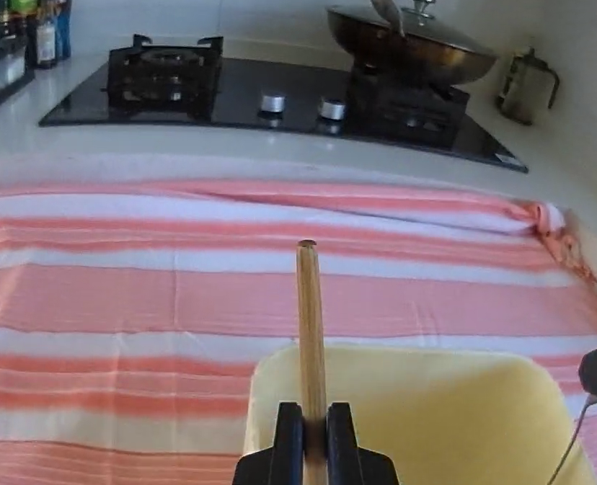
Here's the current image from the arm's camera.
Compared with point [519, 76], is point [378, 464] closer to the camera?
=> yes
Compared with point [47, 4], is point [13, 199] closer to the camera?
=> yes
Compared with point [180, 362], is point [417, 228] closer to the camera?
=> no
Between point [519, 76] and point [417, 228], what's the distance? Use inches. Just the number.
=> 27.0
